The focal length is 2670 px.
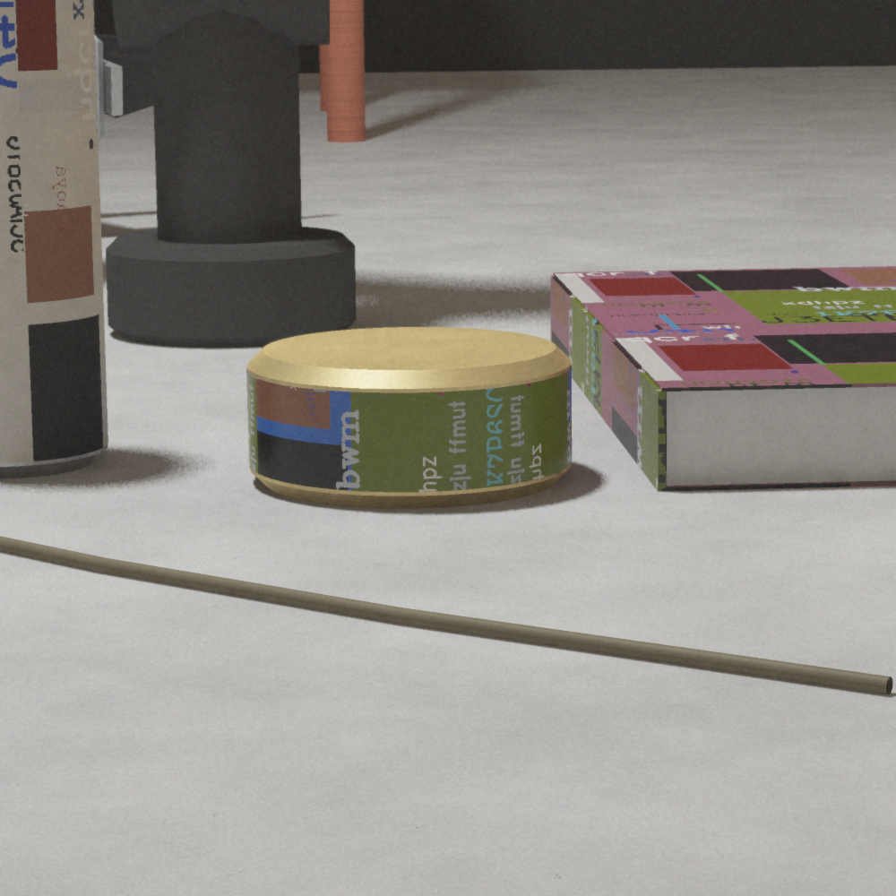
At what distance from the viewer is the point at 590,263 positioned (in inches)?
46.47

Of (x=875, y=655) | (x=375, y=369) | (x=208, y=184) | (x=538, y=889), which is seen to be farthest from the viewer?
(x=208, y=184)

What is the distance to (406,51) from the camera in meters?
3.040

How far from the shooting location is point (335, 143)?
1929mm

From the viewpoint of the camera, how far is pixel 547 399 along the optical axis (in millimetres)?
677

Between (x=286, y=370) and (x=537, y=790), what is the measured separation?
0.818ft

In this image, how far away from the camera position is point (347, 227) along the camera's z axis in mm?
1347

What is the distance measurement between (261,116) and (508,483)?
12.34 inches

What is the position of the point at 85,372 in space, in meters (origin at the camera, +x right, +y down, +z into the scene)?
(-0.097, -0.020, 0.714)

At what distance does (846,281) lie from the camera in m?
0.890

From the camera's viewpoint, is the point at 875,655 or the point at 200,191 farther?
the point at 200,191

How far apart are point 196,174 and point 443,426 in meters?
0.313

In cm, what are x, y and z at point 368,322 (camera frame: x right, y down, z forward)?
(-3.0, -4.7, 100.3)

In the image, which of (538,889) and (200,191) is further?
(200,191)

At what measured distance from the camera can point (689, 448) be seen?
685 mm

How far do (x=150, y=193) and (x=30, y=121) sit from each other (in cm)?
85.6

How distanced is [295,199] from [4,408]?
0.280m

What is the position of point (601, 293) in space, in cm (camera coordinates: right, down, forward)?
(5.0, -5.0, 86.7)

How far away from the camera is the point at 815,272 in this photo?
3.004ft

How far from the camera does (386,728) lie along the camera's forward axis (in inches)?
18.85

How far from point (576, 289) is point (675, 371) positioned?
17.4 centimetres

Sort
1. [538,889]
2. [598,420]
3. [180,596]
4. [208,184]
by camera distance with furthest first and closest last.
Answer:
[208,184] > [598,420] > [180,596] > [538,889]

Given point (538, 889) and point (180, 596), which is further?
point (180, 596)
